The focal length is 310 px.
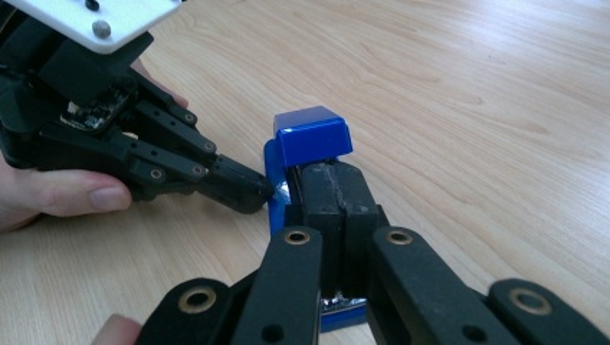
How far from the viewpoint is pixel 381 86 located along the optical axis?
278 millimetres

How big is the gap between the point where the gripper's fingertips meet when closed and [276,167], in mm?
97

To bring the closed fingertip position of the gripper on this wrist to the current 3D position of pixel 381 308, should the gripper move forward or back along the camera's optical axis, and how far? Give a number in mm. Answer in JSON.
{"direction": "back", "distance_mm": 42}

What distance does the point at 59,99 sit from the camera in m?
0.139

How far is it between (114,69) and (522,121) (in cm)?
26.4

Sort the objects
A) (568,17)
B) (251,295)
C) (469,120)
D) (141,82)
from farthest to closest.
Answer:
(568,17)
(469,120)
(141,82)
(251,295)

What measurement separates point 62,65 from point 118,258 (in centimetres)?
12.0

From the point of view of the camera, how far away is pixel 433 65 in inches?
11.51

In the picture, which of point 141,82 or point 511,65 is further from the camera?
point 511,65

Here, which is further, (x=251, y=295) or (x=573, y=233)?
(x=573, y=233)

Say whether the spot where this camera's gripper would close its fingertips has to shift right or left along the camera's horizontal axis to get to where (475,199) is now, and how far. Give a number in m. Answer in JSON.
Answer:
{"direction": "right", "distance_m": 0.098}

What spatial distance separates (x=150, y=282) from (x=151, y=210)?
0.053 metres

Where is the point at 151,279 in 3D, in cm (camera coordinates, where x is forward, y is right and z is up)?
(18.1, -8.9, -6.3)

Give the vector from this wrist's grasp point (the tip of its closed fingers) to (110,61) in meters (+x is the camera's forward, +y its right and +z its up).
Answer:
(0.012, -0.087, 0.051)

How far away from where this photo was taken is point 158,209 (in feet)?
0.702

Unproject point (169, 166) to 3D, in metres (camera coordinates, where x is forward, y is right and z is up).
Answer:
(0.159, -0.069, 0.003)

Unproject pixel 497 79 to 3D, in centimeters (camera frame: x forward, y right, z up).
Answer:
(26.9, 16.7, 8.0)

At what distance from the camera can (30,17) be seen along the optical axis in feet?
0.396

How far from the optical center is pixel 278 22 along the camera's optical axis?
0.382 meters

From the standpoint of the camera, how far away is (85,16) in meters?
0.107

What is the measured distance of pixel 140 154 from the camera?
6.06 inches

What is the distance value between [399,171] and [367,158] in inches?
0.95

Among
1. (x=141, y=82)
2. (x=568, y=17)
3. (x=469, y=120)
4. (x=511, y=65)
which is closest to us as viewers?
(x=141, y=82)

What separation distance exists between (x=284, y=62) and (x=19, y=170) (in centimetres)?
23.7

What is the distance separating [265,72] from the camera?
12.28 inches

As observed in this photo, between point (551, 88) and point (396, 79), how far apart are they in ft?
0.408

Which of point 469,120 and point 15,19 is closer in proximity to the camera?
point 15,19
